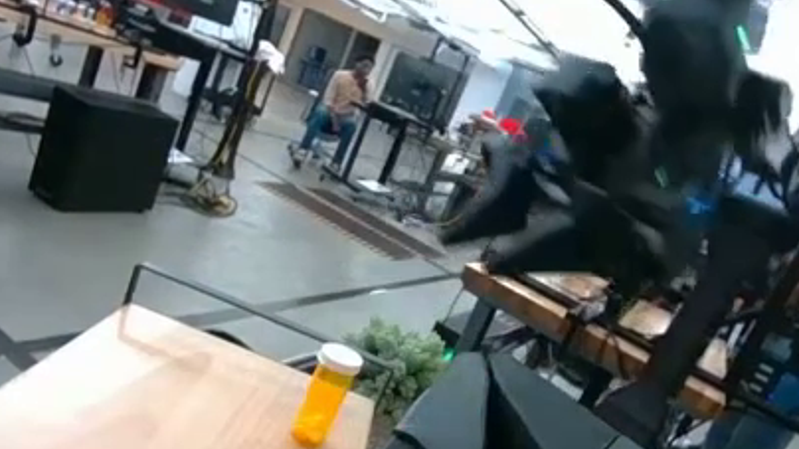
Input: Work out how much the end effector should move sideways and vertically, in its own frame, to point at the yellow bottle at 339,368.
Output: Left: 2.8 inches and down: 5.2 inches.
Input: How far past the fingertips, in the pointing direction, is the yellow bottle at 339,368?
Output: About 9.8 inches.
